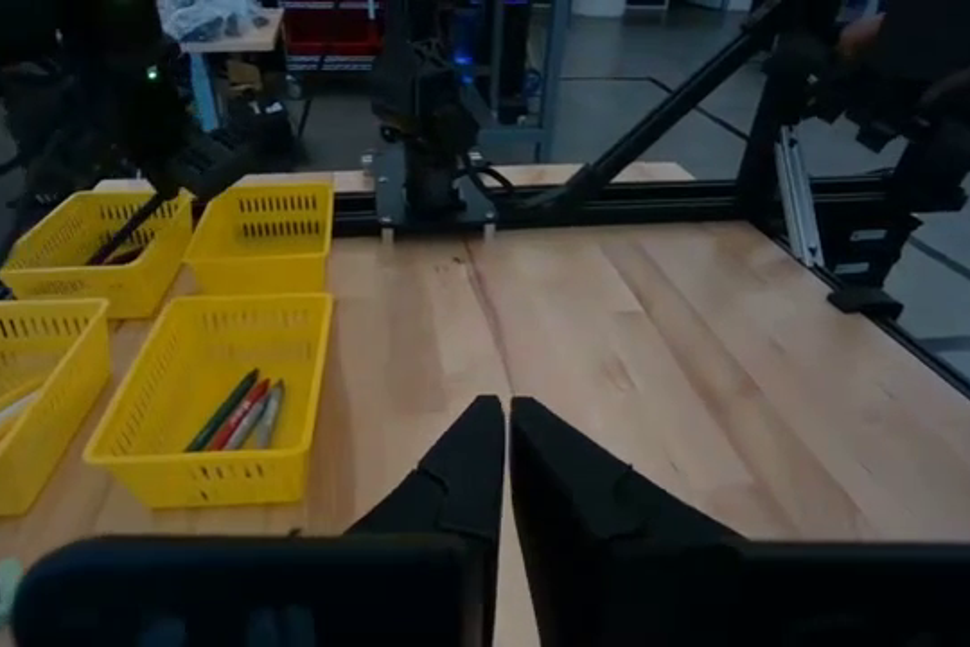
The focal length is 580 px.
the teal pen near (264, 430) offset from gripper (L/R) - 138 mm to the left.
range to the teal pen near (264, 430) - 375 mm.
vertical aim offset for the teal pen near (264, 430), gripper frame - 134 mm down.
